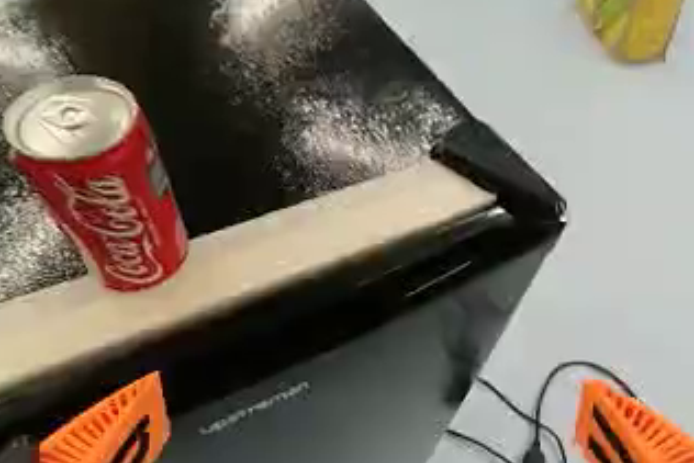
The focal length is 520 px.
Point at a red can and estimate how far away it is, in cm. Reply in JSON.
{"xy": [75, 130], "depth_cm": 23.4}
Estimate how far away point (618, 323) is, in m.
1.268
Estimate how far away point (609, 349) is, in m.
1.224
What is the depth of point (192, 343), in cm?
29.7
